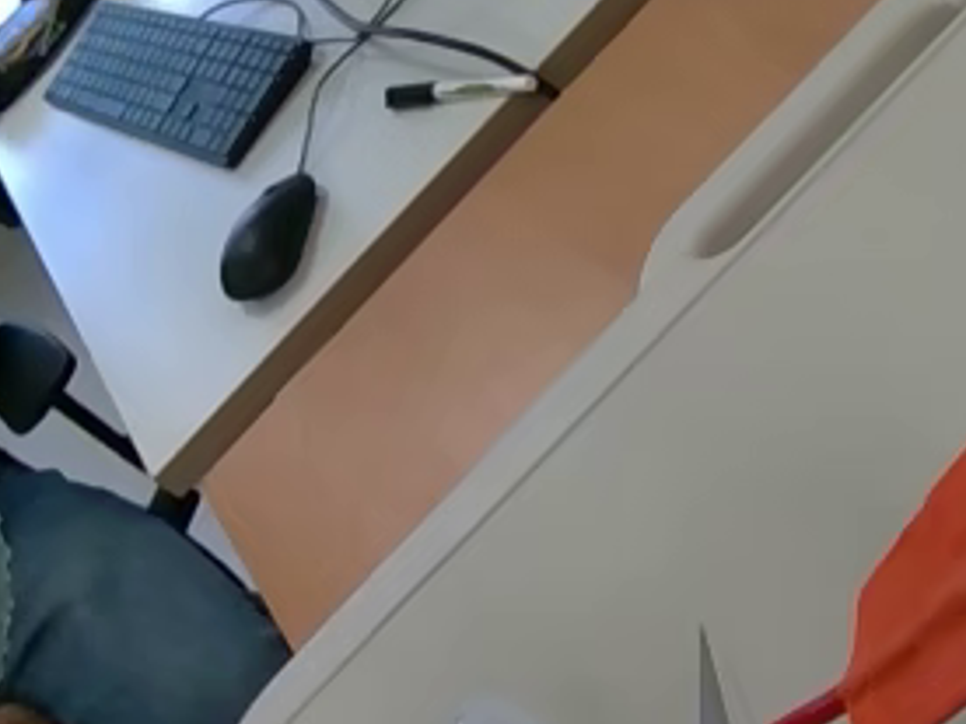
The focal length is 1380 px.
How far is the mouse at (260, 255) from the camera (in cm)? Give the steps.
Physical span ≈ 9.9 cm
Edge pixels: (238, 301), (302, 173)
Apparent span = √((302 - 238)² + (301 - 173)²) = 143 px
Depth = focal length · physical span / apparent span = 1380 · 9.9 / 143 = 95.5 cm
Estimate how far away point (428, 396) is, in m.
0.766
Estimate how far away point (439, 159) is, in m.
0.865
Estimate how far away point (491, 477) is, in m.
0.369
